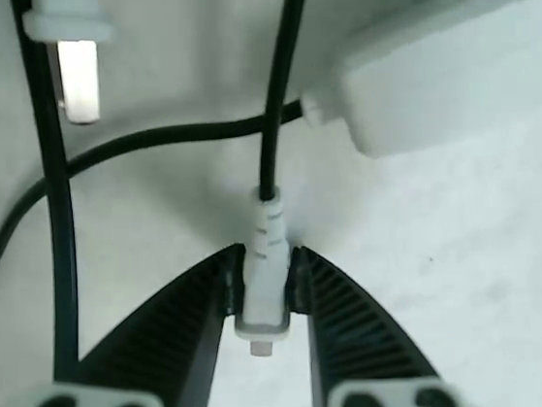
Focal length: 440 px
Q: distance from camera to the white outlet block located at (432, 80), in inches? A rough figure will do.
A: Around 3in.
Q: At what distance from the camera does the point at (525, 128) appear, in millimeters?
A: Somewhere near 105mm.
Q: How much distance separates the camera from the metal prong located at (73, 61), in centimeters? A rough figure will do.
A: I'd say 9cm.
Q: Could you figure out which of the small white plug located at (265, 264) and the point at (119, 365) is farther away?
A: The small white plug located at (265, 264) sits farther back.
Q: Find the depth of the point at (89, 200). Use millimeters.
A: 120mm or so.
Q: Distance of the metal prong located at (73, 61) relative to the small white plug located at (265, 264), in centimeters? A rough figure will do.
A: Close to 6cm.
